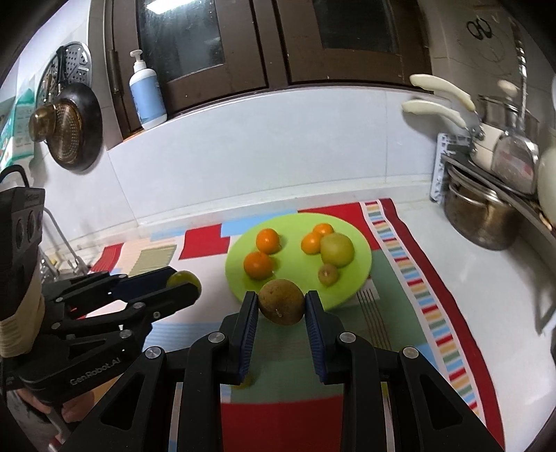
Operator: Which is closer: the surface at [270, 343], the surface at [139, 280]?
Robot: The surface at [139, 280]
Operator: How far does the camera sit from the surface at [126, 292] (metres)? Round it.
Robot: ~0.13 metres
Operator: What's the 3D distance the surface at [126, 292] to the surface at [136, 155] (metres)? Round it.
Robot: ~0.36 metres
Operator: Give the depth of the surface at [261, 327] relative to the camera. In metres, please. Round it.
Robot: ~0.25 metres
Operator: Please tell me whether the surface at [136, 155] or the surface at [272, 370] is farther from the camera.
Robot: The surface at [136, 155]
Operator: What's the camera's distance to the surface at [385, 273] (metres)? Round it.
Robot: ~0.28 metres
